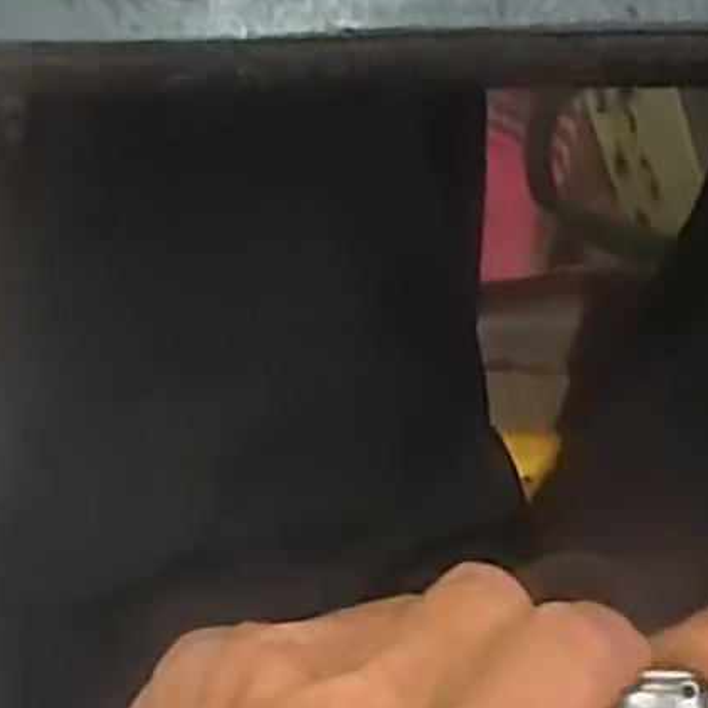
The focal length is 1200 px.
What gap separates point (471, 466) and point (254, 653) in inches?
5.96

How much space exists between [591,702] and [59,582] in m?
0.178

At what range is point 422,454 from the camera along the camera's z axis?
336 mm

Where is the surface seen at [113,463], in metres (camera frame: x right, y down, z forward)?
(-0.066, 0.029, 0.327)

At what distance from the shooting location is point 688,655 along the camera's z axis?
0.699ft

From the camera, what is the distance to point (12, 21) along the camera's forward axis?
0.192m

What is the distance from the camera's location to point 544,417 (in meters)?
0.436

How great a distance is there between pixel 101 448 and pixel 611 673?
175 mm

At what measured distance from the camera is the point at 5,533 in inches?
12.73

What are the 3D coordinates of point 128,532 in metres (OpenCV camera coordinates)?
(-0.061, 0.048, 0.328)

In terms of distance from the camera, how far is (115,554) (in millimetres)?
326

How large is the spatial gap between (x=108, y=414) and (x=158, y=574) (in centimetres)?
4.5

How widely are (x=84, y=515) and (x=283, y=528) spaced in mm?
54

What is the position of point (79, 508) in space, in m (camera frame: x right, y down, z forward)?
(-0.074, 0.041, 0.325)

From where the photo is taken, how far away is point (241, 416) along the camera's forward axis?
334mm

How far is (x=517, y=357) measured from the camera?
0.446 meters

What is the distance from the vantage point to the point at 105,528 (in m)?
0.326
